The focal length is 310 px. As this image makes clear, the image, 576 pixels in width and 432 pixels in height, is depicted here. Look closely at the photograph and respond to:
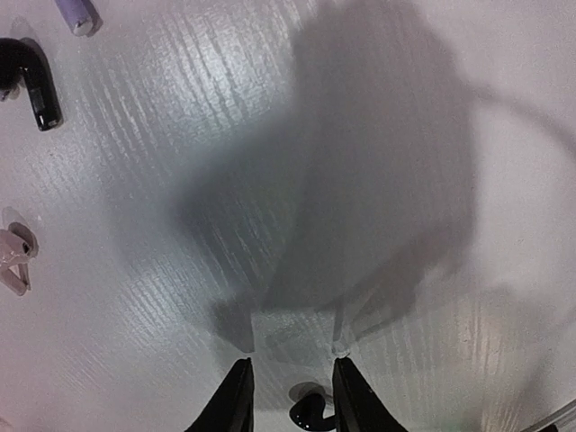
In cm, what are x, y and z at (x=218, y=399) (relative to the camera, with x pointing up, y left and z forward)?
(-4.7, 1.8, 6.7)

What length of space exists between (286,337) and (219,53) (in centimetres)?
8.9

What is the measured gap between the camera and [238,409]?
71 mm

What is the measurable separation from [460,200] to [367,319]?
0.161ft

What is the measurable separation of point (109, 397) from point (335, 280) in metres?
0.141

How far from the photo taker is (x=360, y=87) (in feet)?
0.222

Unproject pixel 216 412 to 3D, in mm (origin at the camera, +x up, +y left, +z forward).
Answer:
(-47, 17, 62)

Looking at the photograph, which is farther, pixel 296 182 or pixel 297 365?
pixel 297 365

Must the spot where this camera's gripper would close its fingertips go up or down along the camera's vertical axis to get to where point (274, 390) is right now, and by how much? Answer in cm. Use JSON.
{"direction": "down", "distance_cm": 2.1}

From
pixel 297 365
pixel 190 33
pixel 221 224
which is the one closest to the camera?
pixel 190 33

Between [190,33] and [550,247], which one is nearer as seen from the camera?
[190,33]

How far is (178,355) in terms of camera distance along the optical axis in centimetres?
10.6

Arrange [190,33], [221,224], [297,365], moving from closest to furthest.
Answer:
[190,33] < [221,224] < [297,365]

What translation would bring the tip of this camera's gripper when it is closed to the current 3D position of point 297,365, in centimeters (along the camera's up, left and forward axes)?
(-0.5, -0.2, 1.4)

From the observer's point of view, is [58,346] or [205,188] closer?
[205,188]

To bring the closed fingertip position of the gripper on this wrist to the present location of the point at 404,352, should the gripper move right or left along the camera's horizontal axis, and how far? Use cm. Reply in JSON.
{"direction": "right", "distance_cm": 4.4}

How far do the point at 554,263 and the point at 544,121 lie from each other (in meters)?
0.061

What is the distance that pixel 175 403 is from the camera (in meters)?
0.123

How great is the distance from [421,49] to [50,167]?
0.110 meters

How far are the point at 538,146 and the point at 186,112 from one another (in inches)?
4.07

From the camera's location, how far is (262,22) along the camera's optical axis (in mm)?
61

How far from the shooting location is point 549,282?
95 millimetres

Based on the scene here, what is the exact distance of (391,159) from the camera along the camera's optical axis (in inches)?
2.96

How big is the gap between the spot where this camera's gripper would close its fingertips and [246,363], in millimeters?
17

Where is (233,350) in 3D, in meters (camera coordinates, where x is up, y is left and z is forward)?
(-0.050, 0.020, 0.104)

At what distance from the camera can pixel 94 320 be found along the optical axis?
3.94 inches

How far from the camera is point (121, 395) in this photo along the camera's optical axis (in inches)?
4.87
